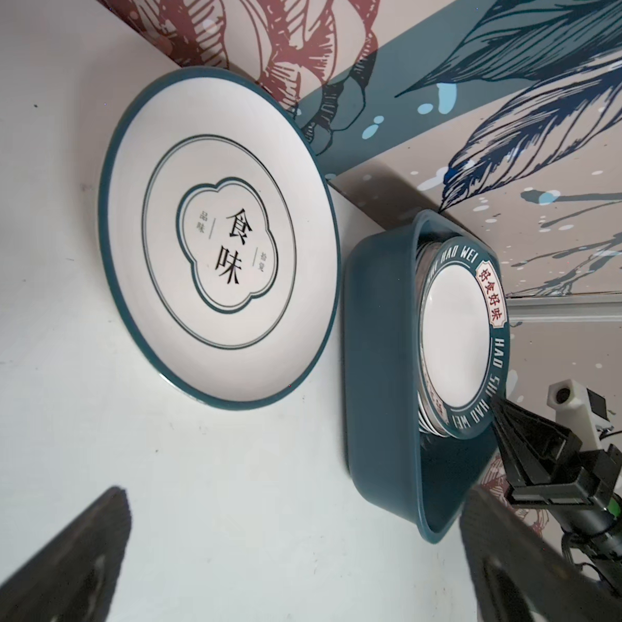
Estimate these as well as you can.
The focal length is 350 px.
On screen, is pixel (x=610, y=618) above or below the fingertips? Below
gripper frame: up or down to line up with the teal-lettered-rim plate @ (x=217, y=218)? Up
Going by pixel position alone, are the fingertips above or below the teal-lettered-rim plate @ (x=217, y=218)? Below
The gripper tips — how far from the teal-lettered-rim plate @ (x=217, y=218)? Roughly 0.152 meters
